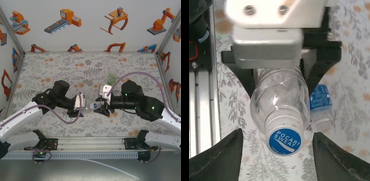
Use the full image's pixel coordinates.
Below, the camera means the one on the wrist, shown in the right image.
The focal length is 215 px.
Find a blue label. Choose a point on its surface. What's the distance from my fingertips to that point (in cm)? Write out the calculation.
Where the fingertips would meet: pixel (277, 135), depth ~ 14.9 cm
Blue label: pixel (320, 99), depth ~ 41.7 cm
Forward = object depth - fingertip depth = 41.7 - 14.9 = 26.8 cm
Right of the fingertips ~ 8.1 cm
Down from the fingertips ~ -3.7 cm
Straight-line distance = sqrt(forward**2 + right**2 + down**2) = sqrt(26.8**2 + 8.1**2 + (-3.7)**2) = 28.2 cm
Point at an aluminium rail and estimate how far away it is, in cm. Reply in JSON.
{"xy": [197, 115], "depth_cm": 44.7}
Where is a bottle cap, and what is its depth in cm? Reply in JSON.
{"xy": [284, 140], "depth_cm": 16.0}
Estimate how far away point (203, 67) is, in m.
0.47
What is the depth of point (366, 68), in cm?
52.5
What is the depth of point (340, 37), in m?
0.55
